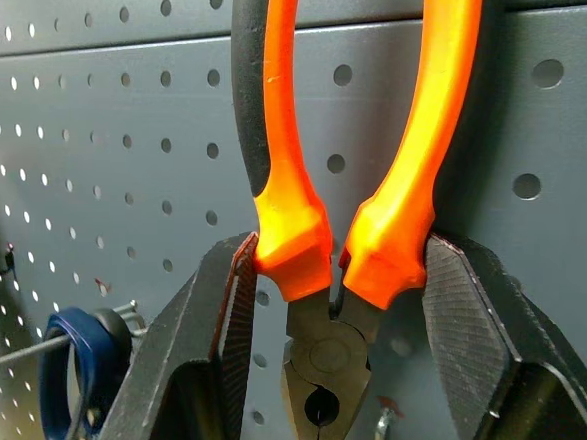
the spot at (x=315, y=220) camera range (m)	0.085
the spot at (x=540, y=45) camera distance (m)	0.081
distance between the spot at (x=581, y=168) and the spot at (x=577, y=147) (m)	0.005
